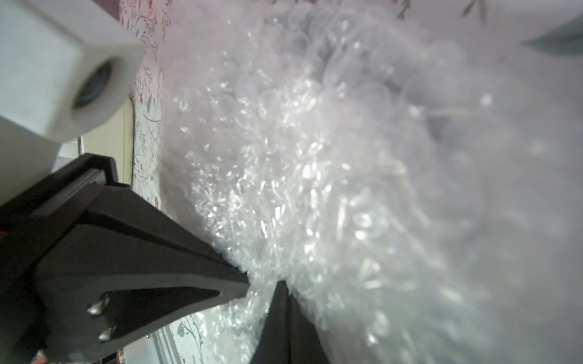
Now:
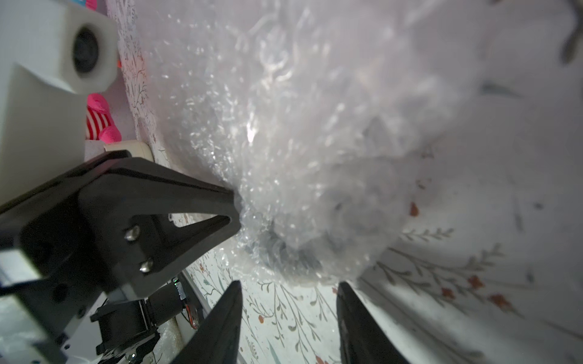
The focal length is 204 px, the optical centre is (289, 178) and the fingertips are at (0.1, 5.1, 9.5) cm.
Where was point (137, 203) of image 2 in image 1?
[113, 280]
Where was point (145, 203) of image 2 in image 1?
[125, 280]
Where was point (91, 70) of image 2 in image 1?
[92, 101]
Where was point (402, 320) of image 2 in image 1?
out of view
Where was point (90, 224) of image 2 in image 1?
[45, 300]
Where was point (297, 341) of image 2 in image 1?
out of view
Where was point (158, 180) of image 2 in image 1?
[145, 239]
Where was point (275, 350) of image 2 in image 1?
out of view
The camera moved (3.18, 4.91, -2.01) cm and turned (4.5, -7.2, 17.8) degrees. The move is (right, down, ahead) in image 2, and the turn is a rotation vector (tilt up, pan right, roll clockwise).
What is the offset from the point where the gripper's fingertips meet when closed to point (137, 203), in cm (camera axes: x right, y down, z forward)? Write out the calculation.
Match in image 1: (113, 280)
Lens distortion: small
Without the rotation = (113, 280) rotated by (-4.5, 7.2, -17.8) degrees = (185, 335)
Parallax in y = 335 - 203 = 132 px
Pixels from centre = 335 - 178 = 157 px
Depth = (focal length · move down - pixels from centre · move ahead) / parallax = (204 · 4.91 - 157 · (-2.01)) / 132 = (1001.64 - (-315.57)) / 132 = 1317.21 / 132 = 10.0 cm
Right of the camera = (x - centre x) · depth / focal length = (137 - 289) · 10.0 / 204 = -7.5 cm
Down from the camera = (y - centre y) · depth / focal length = (203 - 178) · 10.0 / 204 = 1.2 cm
Offset = (right, down, depth) - fingertips = (-7.5, 1.2, 10.0) - (0.1, 5.1, 9.5) = (-7.6, -3.9, 0.5) cm
Is that point where the fingertips would close? no
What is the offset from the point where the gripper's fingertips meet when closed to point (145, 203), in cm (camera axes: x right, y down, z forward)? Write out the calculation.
Match in image 1: (125, 280)
Lens distortion: small
Without the rotation = (125, 280) rotated by (-4.5, 7.2, -17.8) degrees = (195, 333)
Parallax in y = 333 - 203 = 130 px
Pixels from centre = 333 - 178 = 155 px
Depth = (focal length · move down - pixels from centre · move ahead) / parallax = (204 · 4.91 - 155 · (-2.01)) / 130 = (1001.64 - (-311.55)) / 130 = 1313.19 / 130 = 10.1 cm
Right of the camera = (x - centre x) · depth / focal length = (145 - 289) · 10.1 / 204 = -7.1 cm
Down from the camera = (y - centre y) · depth / focal length = (203 - 178) · 10.1 / 204 = 1.2 cm
Offset = (right, down, depth) - fingertips = (-7.1, 1.2, 10.1) - (0.1, 5.1, 9.5) = (-7.2, -3.9, 0.6) cm
Is that point where the fingertips would close? no
